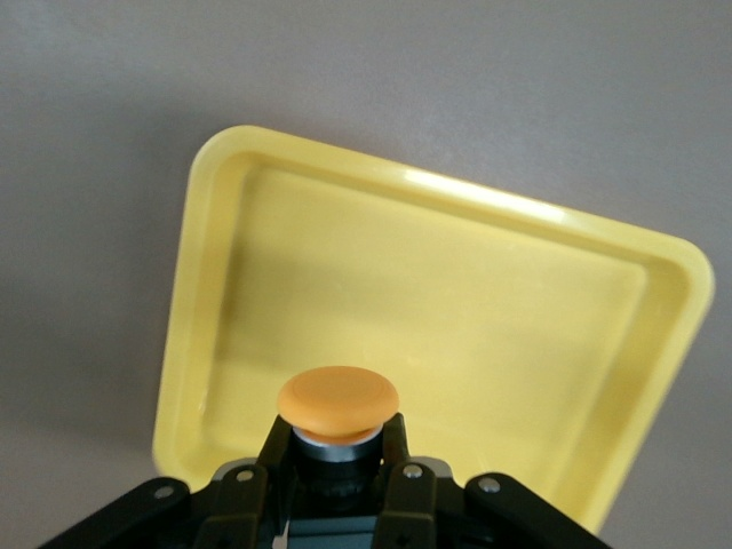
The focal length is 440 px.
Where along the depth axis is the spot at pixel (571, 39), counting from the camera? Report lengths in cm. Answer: 26.1 cm
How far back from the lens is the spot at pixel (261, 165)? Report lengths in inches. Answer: 11.0 in
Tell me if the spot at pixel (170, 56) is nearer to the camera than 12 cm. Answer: no
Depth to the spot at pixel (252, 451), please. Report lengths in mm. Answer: 340 mm
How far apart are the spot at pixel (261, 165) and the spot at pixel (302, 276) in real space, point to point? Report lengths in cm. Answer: 7.7 cm
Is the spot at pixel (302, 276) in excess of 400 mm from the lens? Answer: no
